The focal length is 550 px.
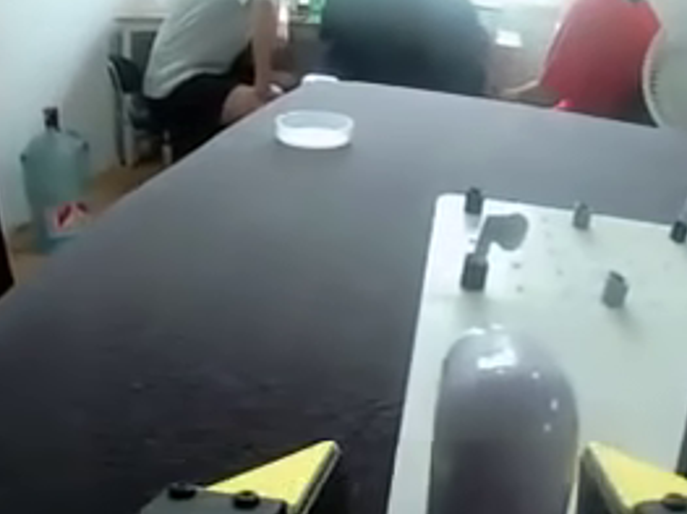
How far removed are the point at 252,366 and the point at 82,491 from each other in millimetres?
73

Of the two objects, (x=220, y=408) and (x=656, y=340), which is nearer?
(x=220, y=408)

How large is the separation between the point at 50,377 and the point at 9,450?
0.117ft

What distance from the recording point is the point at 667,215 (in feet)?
1.04

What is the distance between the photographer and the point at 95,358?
0.18 m

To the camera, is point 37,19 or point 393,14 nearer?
point 393,14

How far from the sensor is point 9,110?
1.70 metres

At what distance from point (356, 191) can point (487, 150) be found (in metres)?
0.15

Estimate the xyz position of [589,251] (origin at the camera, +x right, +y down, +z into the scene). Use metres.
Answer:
(0.120, -0.002, 0.251)

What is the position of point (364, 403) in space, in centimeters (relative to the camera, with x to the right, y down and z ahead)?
(0.6, 4.5, 16.6)

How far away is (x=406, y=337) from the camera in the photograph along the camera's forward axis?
19.7cm

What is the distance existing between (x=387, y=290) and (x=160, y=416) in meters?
0.11

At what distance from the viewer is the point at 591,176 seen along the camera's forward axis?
15.19 inches

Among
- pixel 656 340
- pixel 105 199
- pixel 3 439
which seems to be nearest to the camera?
pixel 3 439

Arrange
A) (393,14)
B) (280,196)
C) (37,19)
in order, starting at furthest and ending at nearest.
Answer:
(37,19)
(393,14)
(280,196)

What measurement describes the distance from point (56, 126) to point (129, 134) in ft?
2.41

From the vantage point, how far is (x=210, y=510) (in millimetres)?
78

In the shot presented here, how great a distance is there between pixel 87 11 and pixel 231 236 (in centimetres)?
223.2

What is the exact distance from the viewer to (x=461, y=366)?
0.287ft

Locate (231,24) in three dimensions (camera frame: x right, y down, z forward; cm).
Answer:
(-40.2, -76.0, 170.0)

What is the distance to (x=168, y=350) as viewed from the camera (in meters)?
0.19

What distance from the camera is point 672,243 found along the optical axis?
10.49 inches

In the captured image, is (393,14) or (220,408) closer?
(220,408)
